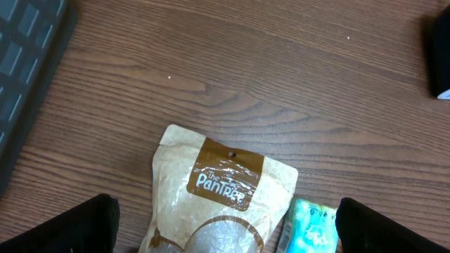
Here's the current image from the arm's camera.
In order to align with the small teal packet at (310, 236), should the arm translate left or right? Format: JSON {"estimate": "right"}
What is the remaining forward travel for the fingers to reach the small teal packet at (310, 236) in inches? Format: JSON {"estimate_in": 3.4}
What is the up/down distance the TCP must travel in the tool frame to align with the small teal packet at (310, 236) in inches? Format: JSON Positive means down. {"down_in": 5.0}
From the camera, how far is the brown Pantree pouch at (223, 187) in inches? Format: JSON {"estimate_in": 9.0}
